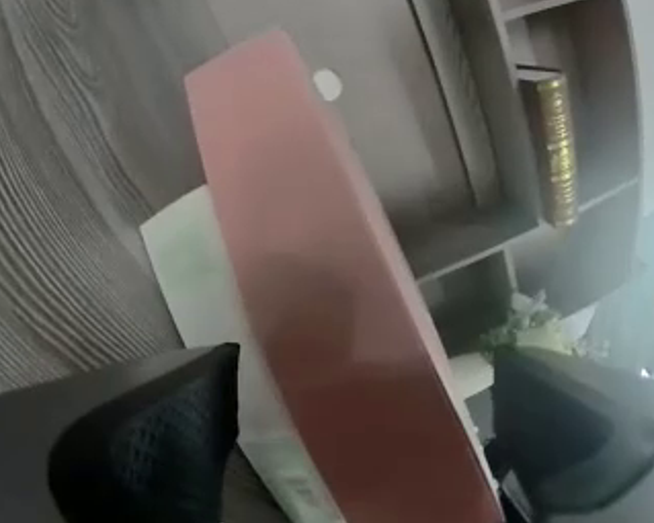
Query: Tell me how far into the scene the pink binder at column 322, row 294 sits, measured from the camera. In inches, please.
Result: 4.4 in
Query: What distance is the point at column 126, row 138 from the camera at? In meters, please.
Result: 0.166 m
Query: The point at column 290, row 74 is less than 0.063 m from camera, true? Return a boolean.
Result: False
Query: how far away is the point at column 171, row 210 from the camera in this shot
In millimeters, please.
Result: 147 mm
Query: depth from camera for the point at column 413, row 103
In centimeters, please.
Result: 42.2 cm
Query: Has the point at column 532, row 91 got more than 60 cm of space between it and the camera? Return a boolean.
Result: False
